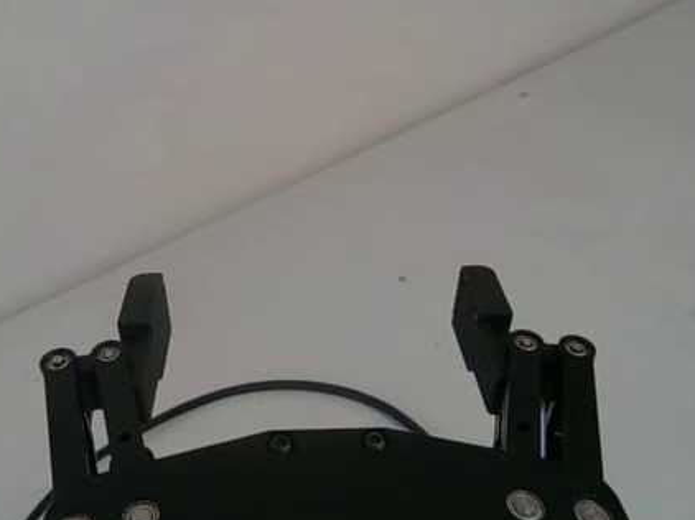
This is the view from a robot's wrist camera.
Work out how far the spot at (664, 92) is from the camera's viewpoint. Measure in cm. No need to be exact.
Depth: 64 cm.

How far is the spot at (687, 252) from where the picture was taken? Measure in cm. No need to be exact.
It's about 42 cm away.

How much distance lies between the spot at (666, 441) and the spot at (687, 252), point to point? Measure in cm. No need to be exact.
Roughly 16 cm.

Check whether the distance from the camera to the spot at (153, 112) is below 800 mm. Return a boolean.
true

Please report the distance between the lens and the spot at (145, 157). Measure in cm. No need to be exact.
I'd say 44 cm.

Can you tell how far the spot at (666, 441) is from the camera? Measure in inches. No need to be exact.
12 in from the camera.

